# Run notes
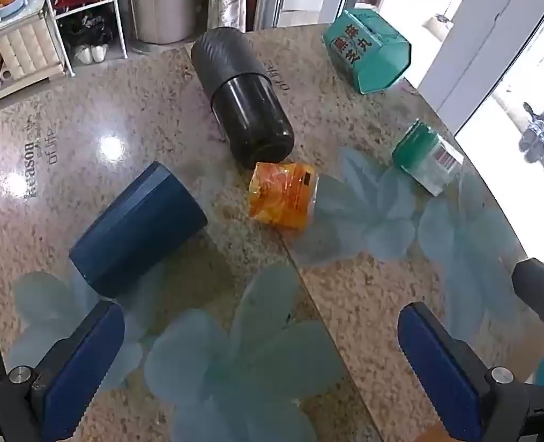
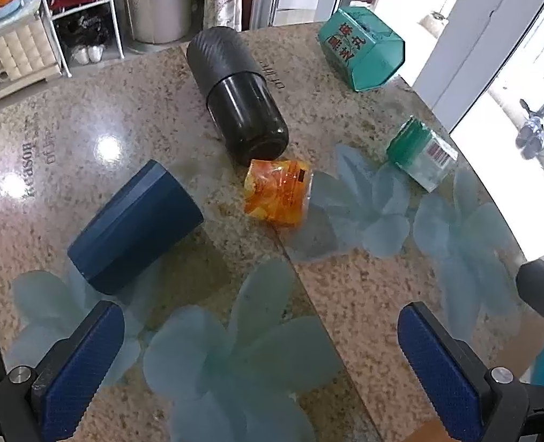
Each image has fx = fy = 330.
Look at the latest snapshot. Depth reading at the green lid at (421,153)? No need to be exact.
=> The image puts the green lid at (421,153) at a depth of 0.35 metres.
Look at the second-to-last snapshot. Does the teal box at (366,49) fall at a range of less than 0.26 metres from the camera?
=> No.
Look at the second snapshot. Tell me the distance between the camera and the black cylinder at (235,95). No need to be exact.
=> From where the picture was taken, the black cylinder at (235,95) is about 0.32 metres away.
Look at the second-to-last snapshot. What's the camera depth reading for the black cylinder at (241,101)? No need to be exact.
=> From where the picture was taken, the black cylinder at (241,101) is about 0.32 metres away.
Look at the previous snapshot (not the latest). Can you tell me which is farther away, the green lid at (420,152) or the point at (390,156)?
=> Between the green lid at (420,152) and the point at (390,156), the one lying at greater depth is the point at (390,156).
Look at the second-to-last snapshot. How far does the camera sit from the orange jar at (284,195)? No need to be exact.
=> The orange jar at (284,195) is at a depth of 0.29 metres.
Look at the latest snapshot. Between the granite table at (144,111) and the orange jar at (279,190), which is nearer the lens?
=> Looking at the orange jar at (279,190) and the granite table at (144,111), the camera sits closer to the orange jar.
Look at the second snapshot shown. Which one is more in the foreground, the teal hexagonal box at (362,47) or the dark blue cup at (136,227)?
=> Between the teal hexagonal box at (362,47) and the dark blue cup at (136,227), the one closer to the camera is the dark blue cup.
